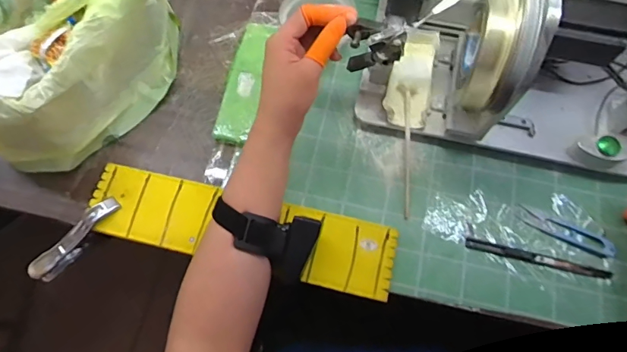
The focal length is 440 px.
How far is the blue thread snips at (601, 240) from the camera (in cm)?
49.2
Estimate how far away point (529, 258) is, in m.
0.476
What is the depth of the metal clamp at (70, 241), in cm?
50.4
